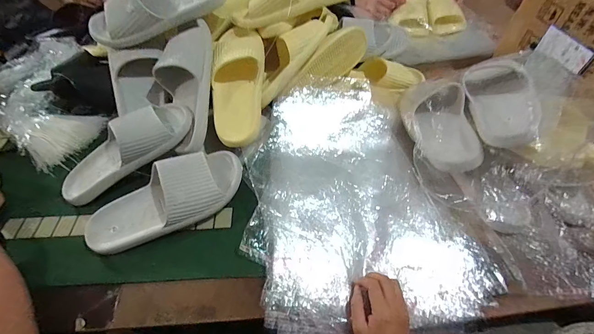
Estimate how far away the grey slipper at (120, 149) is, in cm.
53.2
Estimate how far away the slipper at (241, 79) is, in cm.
56.3
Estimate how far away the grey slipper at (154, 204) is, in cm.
48.5
